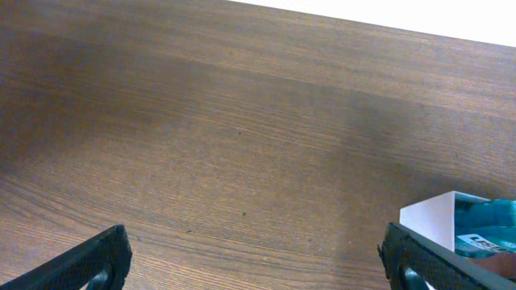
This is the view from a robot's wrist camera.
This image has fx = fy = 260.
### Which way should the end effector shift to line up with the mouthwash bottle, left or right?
right

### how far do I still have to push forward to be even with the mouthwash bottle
9.1 centimeters

